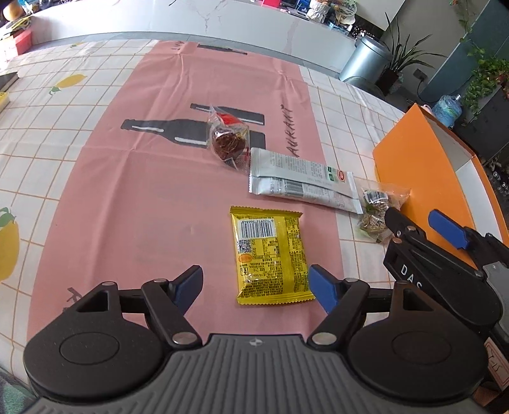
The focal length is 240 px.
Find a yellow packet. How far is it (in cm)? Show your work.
Location: (269, 252)
Edge pixels: (236, 257), (303, 251)
Apparent size = √((303 - 236)² + (257 - 251)²) = 67 px
Real size ≈ 6.1 cm
Depth = focal length × real size / apparent size = 240 × 6.1 / 67 = 21.9 cm
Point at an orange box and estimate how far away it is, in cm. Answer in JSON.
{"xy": [421, 157], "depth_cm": 24.2}
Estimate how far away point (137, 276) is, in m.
0.171
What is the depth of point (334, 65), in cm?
145.5
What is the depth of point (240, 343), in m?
0.058
